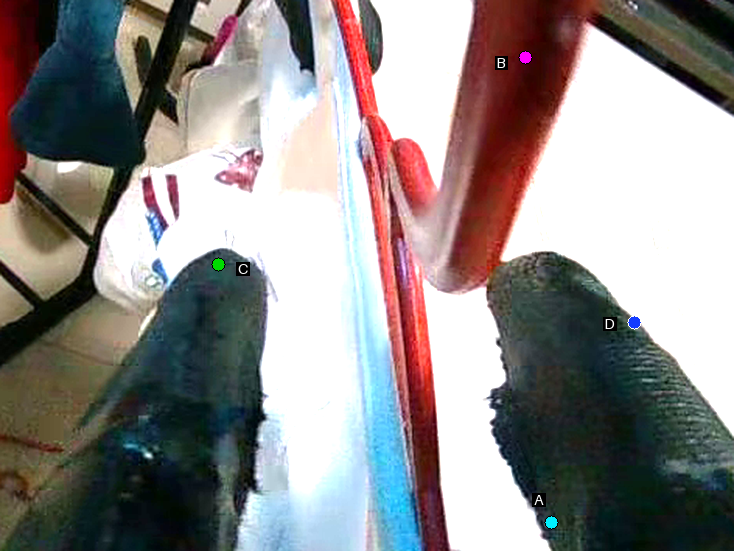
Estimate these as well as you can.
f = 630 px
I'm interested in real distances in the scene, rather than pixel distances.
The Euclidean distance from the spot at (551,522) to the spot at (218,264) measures 0.056 meters.
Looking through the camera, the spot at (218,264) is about 0.093 meters away.
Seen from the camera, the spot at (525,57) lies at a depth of 0.064 meters.
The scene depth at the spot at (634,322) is 0.080 meters.
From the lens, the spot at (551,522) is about 0.073 meters away.
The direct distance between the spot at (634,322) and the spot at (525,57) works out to 0.036 meters.
